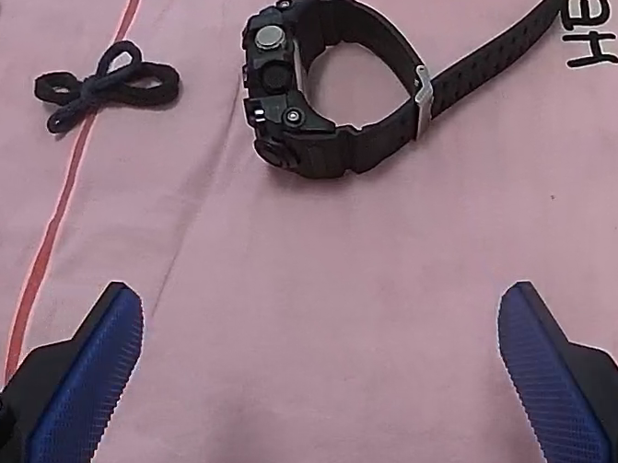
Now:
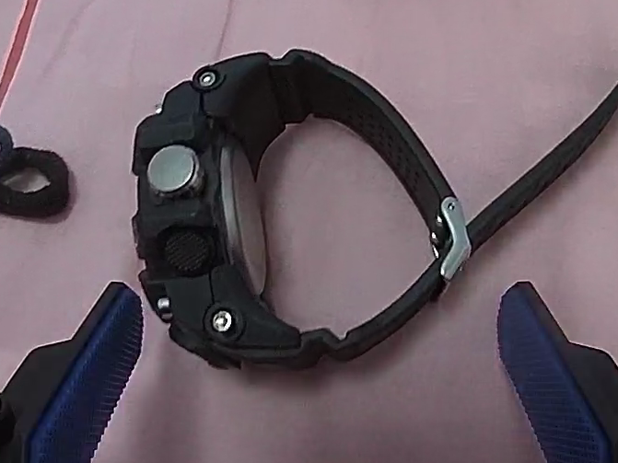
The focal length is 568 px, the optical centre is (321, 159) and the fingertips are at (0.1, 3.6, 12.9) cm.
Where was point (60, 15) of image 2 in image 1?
out of view
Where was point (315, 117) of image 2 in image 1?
[345, 42]
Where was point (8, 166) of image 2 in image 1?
[134, 73]
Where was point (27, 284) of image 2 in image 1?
[142, 151]
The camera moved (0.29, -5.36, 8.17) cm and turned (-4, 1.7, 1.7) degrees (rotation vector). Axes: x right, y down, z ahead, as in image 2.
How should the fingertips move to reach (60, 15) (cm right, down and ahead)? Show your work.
Same point in image 1: out of view, so can't triangulate
Estimated depth ~ 18.5 cm
Right of the camera ~ -9.5 cm
Down from the camera ~ -5.2 cm
Offset = (right, down, depth) - fingertips = (-9.5, -5.2, 18.5) - (0.1, 3.6, 12.9) = (-9.6, -8.8, 5.6) cm
Between the fingers? no
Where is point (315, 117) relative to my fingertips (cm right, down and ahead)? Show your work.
Same point in image 1: (345, 42)
Lens distortion: small
Corrected for the turn = (345, 42) rotated by (4, -1.7, -1.7) degrees = (324, 0)
Parallax in y = 0 - 117 = -117 px
Pixels from centre = 0 - 159 = -159 px
Depth = (focal length * move down - pixels from centre * move ahead) / parallax = (568 * (-5.36) - (-159) * 8.17) / (-117) = (-3044.48 - (-1299.03)) / (-117) = -1745.45 / (-117) = 14.9 cm
Right of the camera = (x - centre x) * depth / focal length = (315 - 321) * 14.9 / 568 = -0.2 cm
Down from the camera = (y - centre y) * depth / focal length = (117 - 159) * 14.9 / 568 = -1.1 cm
Offset = (right, down, depth) - fingertips = (-0.2, -1.1, 14.9) - (0.1, 3.6, 12.9) = (-0.3, -4.7, 2.0) cm
Between the fingers? no
